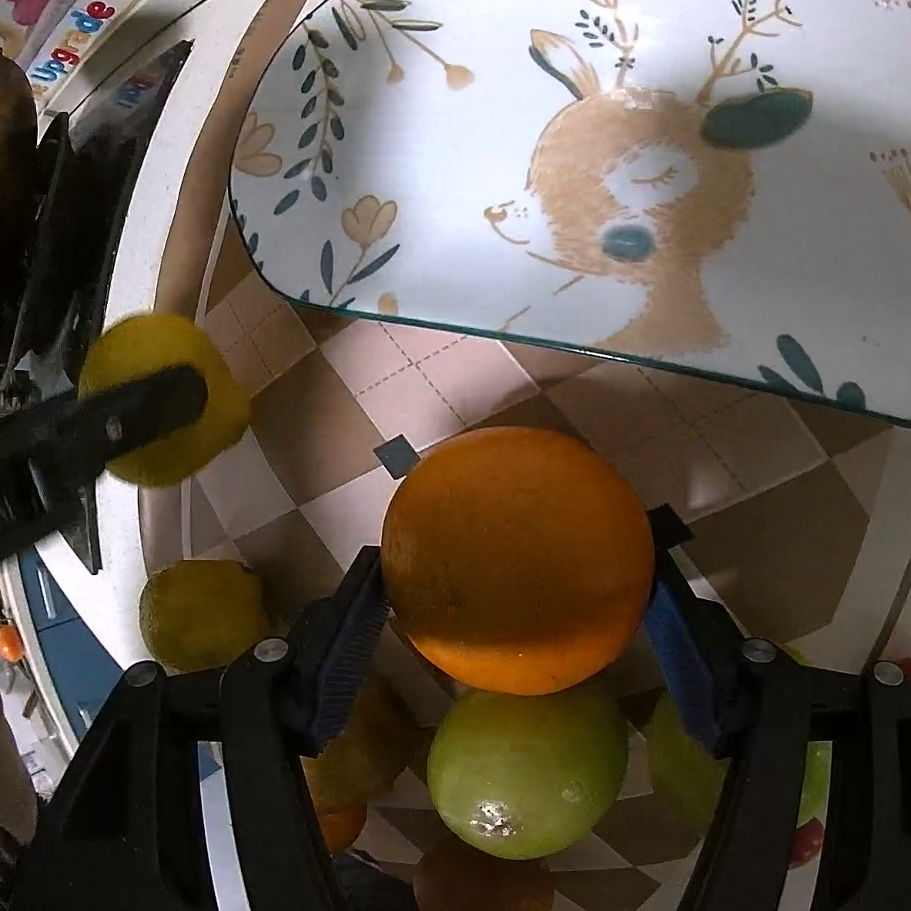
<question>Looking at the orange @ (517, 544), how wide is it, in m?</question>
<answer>0.055 m or so.</answer>
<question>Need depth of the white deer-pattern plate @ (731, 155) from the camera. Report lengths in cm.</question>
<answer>The white deer-pattern plate @ (731, 155) sits about 9.4 cm away.</answer>
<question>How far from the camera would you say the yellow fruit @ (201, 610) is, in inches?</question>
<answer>Around 5.5 in.</answer>
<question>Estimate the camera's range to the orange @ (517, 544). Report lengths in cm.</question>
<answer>Around 8.4 cm.</answer>
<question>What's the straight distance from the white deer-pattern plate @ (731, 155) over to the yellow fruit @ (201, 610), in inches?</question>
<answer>About 8.7 in, straight-line.</answer>
